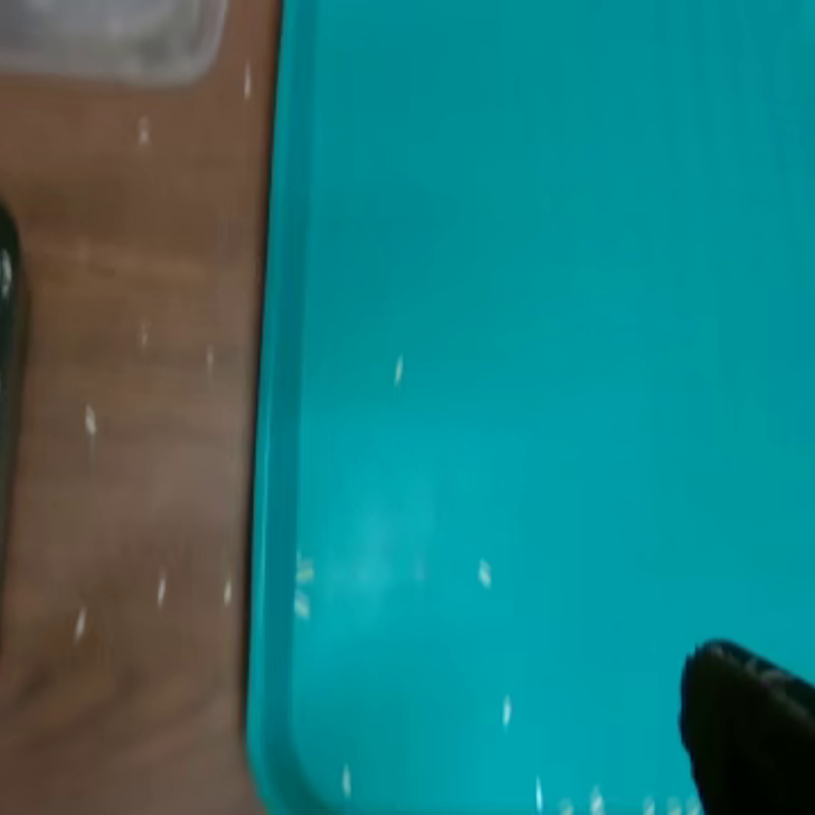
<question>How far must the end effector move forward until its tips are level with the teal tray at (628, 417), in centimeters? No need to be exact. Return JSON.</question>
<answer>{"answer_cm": 20}</answer>
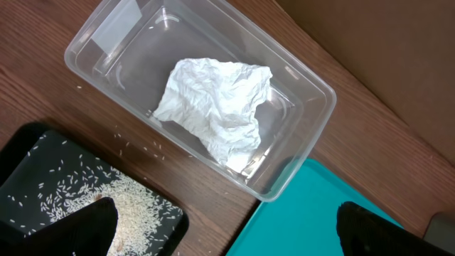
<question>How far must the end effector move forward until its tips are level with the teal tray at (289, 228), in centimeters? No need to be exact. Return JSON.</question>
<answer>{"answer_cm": 22}</answer>
